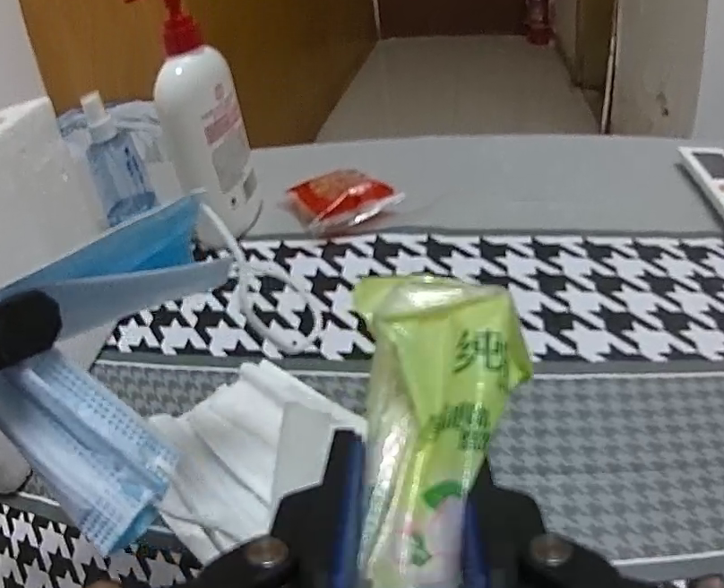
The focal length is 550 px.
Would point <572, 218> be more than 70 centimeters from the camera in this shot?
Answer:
no
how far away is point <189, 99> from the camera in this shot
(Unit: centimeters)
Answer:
around 33.7 centimeters
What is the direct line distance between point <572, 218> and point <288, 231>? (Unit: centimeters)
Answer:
around 20.9 centimeters
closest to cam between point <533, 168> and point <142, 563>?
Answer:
point <142, 563>
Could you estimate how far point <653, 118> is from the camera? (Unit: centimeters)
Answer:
around 140.1 centimeters
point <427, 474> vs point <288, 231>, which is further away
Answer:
point <288, 231>
